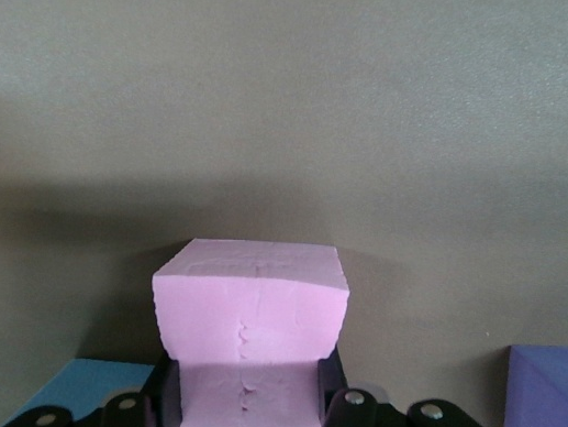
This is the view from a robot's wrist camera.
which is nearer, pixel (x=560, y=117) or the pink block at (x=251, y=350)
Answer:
the pink block at (x=251, y=350)
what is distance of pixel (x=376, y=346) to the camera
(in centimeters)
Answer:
approx. 19.6 cm
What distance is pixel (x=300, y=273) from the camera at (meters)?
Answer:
approx. 0.140 m
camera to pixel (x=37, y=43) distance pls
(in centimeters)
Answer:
approx. 18.3 cm
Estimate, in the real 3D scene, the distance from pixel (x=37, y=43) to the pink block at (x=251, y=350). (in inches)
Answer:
approx. 6.3 in
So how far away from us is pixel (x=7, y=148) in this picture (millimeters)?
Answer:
approx. 191 mm
